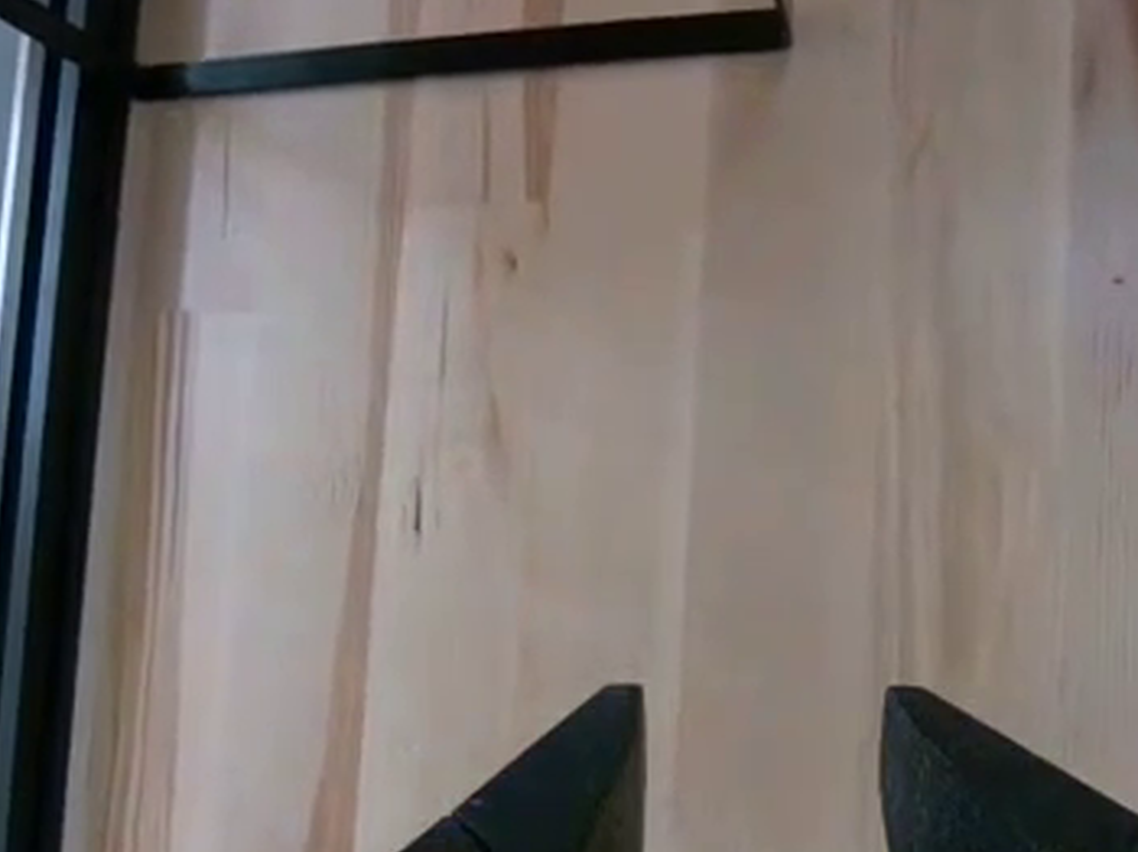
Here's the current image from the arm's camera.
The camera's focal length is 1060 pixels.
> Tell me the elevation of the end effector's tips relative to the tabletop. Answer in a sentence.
The drop is 15.3 cm.
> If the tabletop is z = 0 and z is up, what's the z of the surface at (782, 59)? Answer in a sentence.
It's 0.0 cm up.
